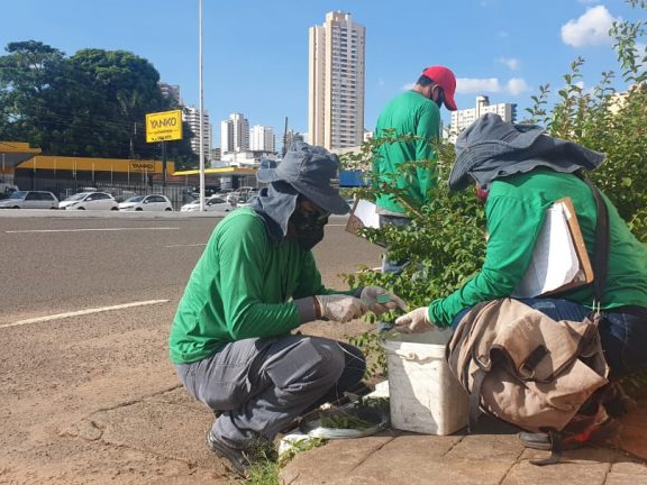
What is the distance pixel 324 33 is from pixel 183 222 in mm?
44776

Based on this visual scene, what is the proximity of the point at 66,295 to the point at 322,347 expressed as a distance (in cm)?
543

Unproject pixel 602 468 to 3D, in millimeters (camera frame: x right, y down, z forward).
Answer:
(952, 772, 2475)

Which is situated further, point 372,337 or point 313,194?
point 372,337

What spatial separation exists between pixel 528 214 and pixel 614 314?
0.48 metres

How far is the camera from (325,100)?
62.1 metres

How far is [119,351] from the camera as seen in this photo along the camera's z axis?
17.3ft

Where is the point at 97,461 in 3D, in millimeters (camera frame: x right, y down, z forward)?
(-1012, 982, 3213)

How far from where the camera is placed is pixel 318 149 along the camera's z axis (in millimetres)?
3103

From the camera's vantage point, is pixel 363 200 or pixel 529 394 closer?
pixel 529 394

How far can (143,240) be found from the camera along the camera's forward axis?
1340 centimetres

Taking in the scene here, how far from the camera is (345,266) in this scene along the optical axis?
35.4ft

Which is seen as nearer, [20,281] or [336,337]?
[336,337]

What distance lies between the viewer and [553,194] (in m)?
2.52

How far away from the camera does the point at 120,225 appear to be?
17.3m

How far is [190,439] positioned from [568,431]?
1782 mm

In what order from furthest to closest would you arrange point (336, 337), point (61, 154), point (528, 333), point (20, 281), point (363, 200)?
point (61, 154)
point (20, 281)
point (336, 337)
point (363, 200)
point (528, 333)

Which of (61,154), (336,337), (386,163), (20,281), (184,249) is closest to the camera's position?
(386,163)

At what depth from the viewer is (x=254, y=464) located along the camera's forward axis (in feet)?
9.77

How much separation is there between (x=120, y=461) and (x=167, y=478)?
11.8 inches

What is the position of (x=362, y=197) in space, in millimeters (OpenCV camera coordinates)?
(199, -234, 3720)

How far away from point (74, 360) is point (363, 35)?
6087 centimetres

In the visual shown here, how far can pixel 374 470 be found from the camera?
97.7 inches
